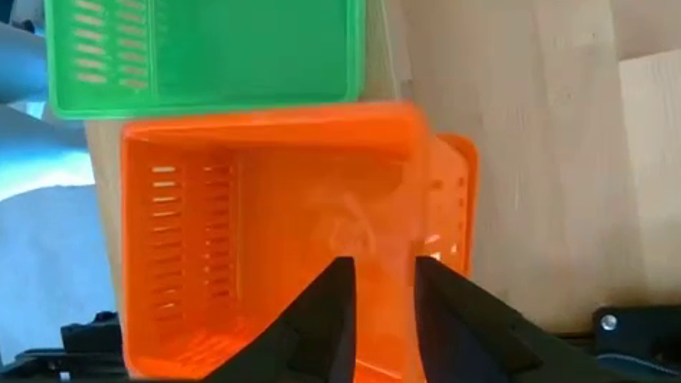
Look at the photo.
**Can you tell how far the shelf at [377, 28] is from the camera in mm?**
221 mm

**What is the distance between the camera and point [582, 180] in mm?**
329 mm

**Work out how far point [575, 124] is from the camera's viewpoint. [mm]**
327 mm

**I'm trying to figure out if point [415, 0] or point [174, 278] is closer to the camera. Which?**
point [174, 278]

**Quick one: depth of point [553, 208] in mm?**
337 mm

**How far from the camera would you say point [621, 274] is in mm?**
326 mm

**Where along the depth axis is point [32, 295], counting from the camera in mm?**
1462 mm

